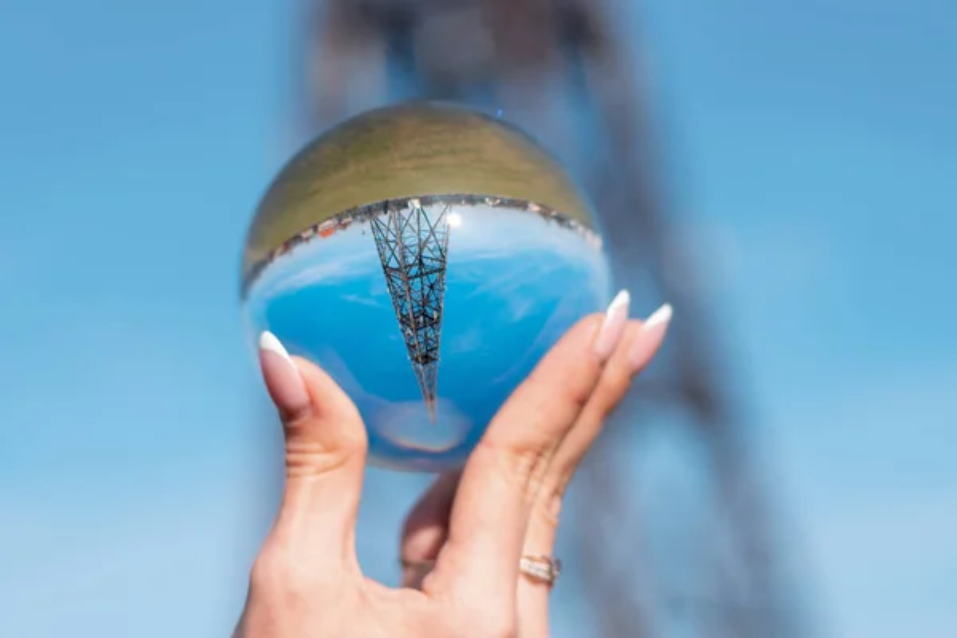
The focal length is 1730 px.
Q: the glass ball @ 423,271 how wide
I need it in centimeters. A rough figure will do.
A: 8 cm
